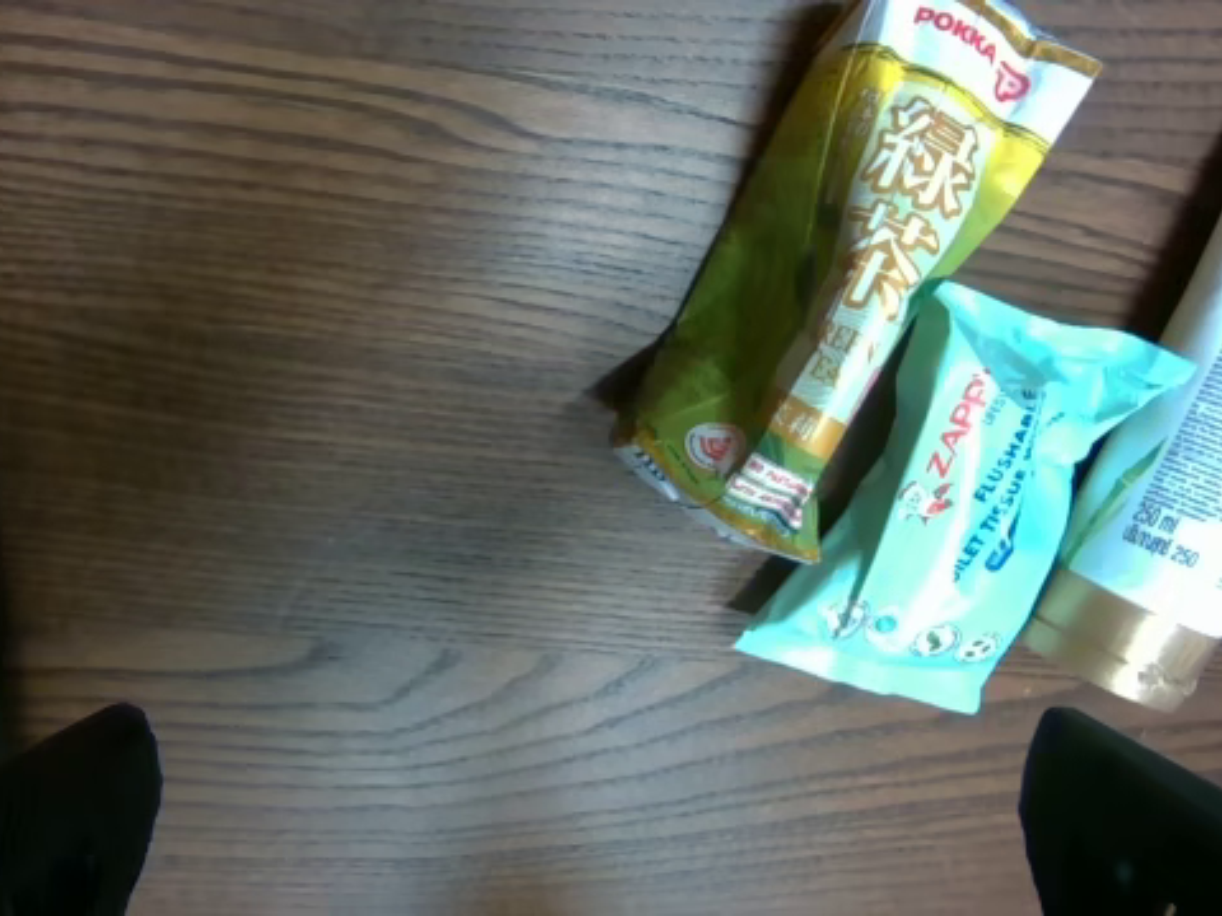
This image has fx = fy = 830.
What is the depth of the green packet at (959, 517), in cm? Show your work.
Physical span: about 11.8 cm
Opposite edges: (870, 687), (1063, 323)
Span in pixels = sqrt((1063 - 870)^2 + (687 - 323)^2) = 412 px
Distance = focal length * physical span / span in pixels = 830 * 11.8 / 412 = 23.8 cm
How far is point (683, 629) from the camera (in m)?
0.257
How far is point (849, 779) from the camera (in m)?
0.280
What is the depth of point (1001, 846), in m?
0.294
